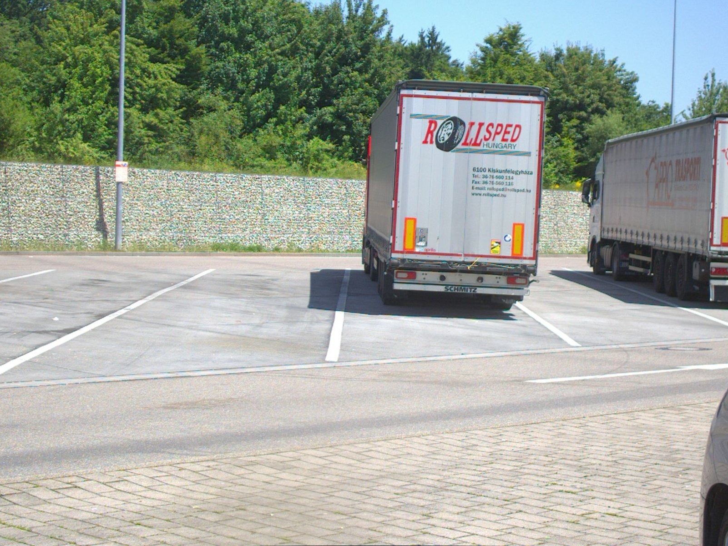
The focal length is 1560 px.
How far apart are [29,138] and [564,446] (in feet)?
132

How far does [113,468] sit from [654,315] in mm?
20813

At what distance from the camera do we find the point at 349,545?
7147mm

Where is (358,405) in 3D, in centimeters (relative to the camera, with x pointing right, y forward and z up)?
(-5, 1396, -118)

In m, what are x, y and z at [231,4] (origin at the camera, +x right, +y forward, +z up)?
(-4.85, 57.33, 9.82)

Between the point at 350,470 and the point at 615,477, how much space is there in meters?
1.59

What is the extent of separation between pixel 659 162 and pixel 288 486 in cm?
3204

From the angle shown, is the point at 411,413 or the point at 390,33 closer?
the point at 411,413

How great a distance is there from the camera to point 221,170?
51.8m

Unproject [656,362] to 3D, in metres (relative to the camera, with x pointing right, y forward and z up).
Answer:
(3.64, 19.42, -1.11)

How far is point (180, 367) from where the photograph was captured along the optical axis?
17.6 metres

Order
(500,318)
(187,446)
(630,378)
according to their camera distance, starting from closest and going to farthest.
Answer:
(187,446) < (630,378) < (500,318)

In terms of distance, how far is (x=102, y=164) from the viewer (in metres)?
48.4

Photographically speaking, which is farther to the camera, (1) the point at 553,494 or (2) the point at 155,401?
(2) the point at 155,401

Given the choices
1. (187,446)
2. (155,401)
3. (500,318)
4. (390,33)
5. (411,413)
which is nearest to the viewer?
(187,446)

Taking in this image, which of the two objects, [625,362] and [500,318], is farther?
[500,318]

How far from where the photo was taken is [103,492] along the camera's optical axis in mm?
8147

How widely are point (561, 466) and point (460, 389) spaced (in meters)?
6.05

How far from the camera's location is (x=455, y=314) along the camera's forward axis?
2744cm

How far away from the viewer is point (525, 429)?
1105cm

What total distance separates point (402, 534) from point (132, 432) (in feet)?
15.4

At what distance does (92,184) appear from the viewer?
1891 inches

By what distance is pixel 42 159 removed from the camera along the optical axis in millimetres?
48335
